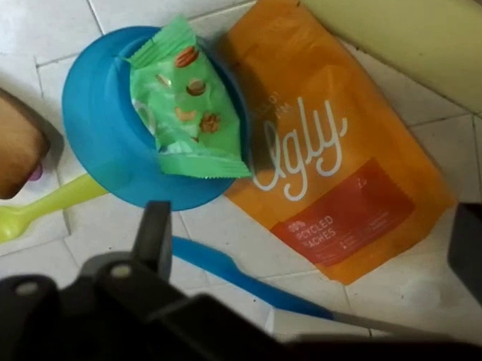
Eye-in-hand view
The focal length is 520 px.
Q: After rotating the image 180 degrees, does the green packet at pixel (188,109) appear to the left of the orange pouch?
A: no
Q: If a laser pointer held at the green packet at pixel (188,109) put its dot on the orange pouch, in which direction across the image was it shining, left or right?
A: right
